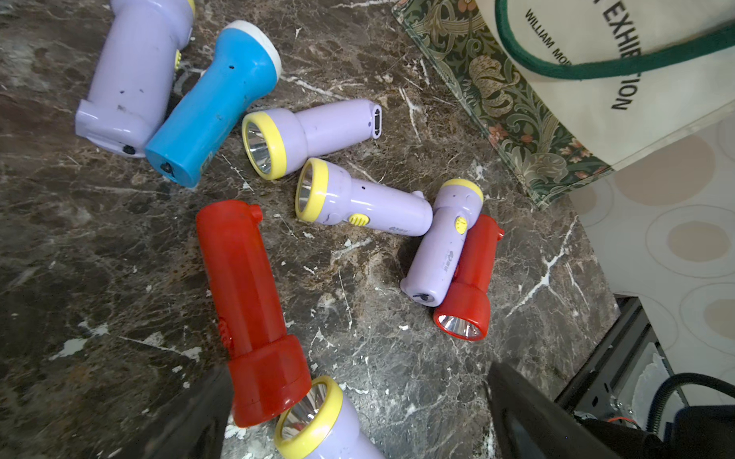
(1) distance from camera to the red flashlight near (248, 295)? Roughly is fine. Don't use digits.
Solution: Fifteen centimetres.
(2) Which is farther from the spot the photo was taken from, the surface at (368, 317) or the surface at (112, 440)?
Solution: The surface at (368, 317).
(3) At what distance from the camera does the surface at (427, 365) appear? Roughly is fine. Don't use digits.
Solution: Twenty-four centimetres.
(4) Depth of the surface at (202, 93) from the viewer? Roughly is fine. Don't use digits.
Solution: Seventeen centimetres.
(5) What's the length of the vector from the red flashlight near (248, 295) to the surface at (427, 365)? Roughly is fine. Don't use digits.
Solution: Seventeen centimetres.
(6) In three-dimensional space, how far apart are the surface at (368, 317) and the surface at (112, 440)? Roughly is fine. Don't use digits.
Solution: Seventeen centimetres.
